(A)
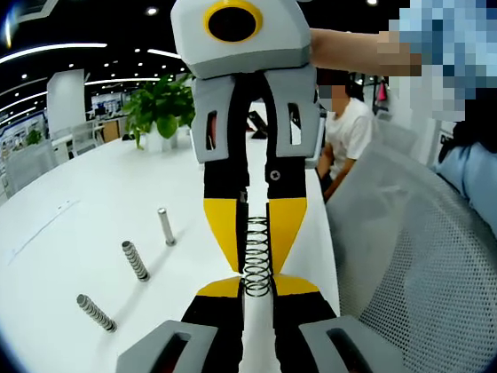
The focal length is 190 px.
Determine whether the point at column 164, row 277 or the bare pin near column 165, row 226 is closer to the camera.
point at column 164, row 277

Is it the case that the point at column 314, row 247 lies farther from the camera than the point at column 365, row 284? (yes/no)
yes

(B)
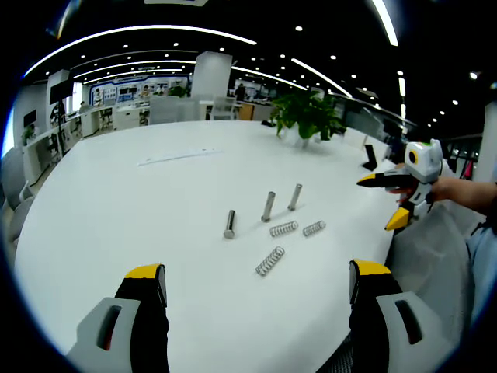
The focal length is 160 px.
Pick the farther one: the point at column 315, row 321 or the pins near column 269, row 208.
pins near column 269, row 208

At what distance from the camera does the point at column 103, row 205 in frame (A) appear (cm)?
33.0

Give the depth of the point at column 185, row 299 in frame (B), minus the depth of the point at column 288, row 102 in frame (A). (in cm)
4.9

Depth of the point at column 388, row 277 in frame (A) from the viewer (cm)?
15.6

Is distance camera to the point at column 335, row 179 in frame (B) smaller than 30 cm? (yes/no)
no

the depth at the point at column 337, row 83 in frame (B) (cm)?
465.6

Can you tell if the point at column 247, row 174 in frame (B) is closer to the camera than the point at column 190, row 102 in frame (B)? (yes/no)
yes

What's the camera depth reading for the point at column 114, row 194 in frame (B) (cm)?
26.9

